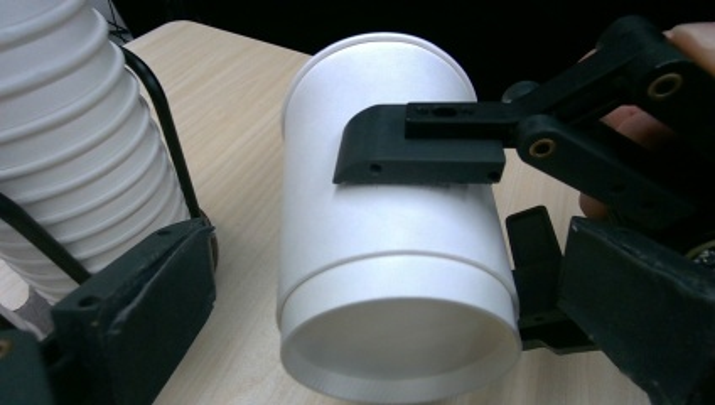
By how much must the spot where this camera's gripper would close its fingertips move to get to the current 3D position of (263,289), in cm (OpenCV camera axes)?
(-7.0, 4.9, 12.4)

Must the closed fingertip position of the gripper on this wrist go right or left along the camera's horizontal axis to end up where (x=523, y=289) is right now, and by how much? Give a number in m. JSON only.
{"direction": "right", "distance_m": 0.052}

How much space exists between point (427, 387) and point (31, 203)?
0.156 m

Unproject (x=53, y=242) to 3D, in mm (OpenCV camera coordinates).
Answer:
(-122, 16, 146)

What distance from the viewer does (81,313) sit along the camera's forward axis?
5.5cm

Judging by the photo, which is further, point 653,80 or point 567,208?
point 567,208

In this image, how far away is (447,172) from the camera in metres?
0.079

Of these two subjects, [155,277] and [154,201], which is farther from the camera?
[154,201]

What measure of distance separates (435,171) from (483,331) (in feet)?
0.129

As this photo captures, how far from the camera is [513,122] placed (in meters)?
0.077

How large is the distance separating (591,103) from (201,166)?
0.294 meters

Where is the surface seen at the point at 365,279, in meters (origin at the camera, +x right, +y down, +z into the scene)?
(0.002, 0.016, 0.076)

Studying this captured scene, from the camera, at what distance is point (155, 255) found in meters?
0.071

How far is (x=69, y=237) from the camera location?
0.501 ft

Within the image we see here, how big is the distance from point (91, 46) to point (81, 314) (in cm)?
12.2

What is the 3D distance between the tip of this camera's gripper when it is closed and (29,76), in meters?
0.125

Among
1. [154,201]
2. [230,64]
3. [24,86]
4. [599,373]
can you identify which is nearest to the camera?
[24,86]

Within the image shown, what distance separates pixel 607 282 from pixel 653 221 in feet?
0.087

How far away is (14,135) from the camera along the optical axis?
0.121m

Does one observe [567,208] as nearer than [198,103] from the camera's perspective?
Yes

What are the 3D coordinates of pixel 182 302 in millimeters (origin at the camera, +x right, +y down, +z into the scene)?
(-36, 21, 76)

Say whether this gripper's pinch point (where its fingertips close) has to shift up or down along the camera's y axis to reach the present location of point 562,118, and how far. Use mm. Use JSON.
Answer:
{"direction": "up", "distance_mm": 25}

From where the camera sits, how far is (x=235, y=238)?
0.261 m

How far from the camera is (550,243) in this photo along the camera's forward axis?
0.143 meters

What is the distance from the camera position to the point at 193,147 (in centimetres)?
32.2

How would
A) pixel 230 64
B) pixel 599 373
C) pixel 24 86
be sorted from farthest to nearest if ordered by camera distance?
1. pixel 230 64
2. pixel 599 373
3. pixel 24 86
